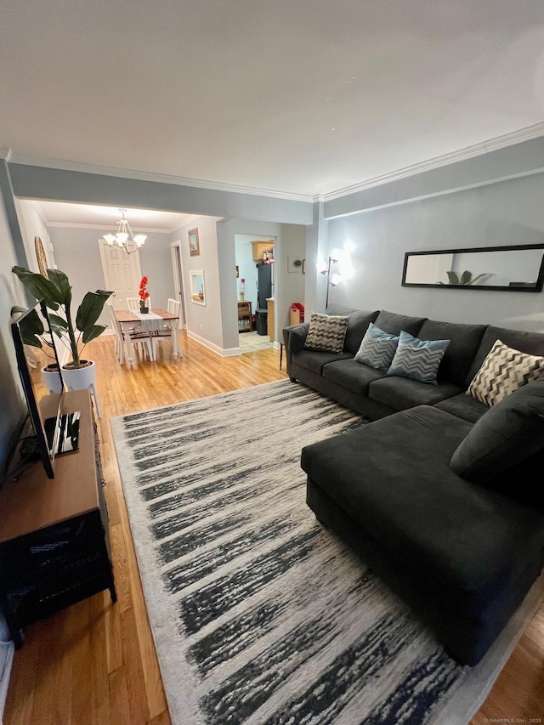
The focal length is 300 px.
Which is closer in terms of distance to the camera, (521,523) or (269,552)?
(521,523)

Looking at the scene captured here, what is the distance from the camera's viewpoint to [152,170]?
10.1ft

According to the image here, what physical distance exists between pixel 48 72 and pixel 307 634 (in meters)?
2.96

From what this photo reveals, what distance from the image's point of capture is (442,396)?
246cm

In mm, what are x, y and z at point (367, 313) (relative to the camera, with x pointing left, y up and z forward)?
(-1185, 611, 3711)

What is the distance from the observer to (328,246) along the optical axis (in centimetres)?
451

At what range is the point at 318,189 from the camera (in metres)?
3.84

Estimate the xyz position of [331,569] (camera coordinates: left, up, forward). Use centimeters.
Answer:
(-30, -105, 152)

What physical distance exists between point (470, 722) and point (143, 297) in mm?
5608

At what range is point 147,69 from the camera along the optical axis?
5.06 feet

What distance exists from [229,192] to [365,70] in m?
2.37

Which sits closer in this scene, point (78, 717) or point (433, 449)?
point (78, 717)

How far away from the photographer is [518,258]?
256cm

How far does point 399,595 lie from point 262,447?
56.7 inches

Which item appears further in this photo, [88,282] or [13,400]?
[88,282]

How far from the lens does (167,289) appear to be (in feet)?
25.0

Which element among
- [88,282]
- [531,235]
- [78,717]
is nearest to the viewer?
[78,717]

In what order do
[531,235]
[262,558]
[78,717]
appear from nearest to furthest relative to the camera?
[78,717] < [262,558] < [531,235]

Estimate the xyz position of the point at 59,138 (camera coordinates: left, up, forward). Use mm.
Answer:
(1658, 1747, 2340)

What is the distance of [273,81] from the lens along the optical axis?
166 cm

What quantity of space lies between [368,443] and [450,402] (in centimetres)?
105

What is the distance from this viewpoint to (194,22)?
125cm

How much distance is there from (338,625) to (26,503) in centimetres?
140
